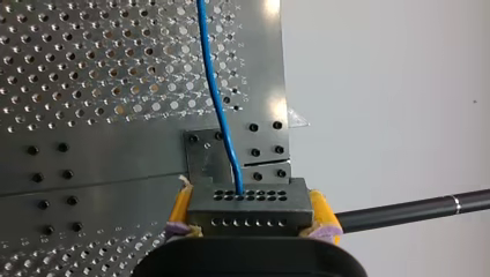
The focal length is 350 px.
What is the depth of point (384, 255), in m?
0.503
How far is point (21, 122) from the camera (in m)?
0.368
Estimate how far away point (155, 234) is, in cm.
41.1
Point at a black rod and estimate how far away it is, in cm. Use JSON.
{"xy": [417, 208], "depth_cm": 49.8}
